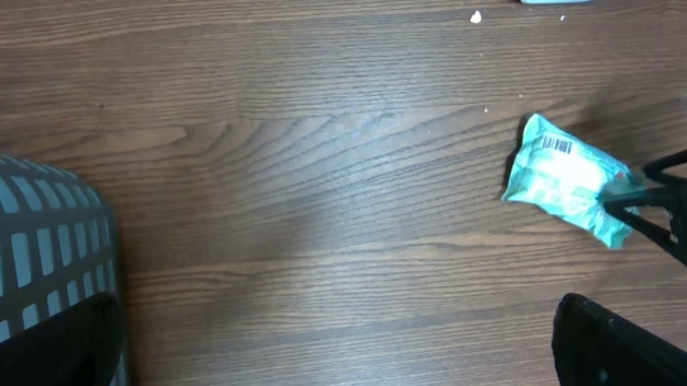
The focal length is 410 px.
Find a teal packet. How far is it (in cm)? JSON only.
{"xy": [564, 171], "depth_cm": 37.2}
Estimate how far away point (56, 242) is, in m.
0.225
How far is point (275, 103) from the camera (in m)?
0.372
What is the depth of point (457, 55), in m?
0.390
